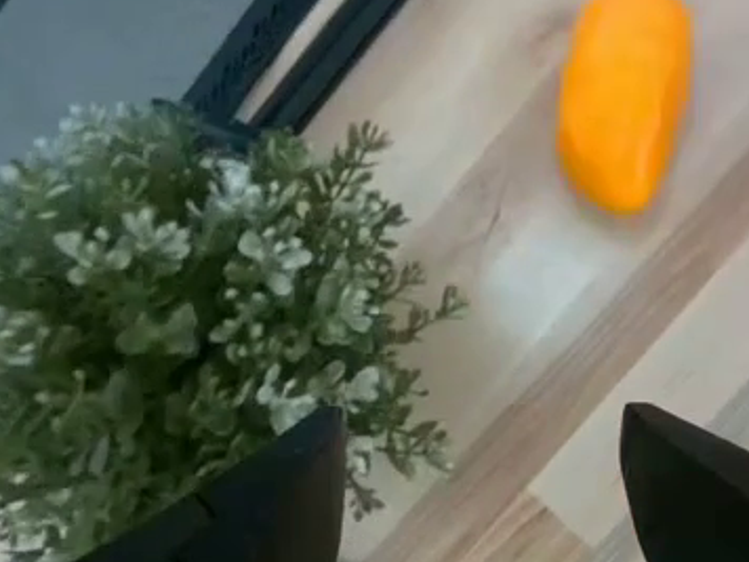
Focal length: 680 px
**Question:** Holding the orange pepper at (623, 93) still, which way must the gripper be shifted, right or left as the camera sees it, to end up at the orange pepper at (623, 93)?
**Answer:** Right.

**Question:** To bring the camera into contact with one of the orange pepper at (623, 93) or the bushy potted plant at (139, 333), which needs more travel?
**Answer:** The orange pepper.

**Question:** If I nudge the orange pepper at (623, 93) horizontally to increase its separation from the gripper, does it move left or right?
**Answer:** Right.

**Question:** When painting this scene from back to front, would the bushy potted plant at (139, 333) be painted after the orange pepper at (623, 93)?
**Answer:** Yes.

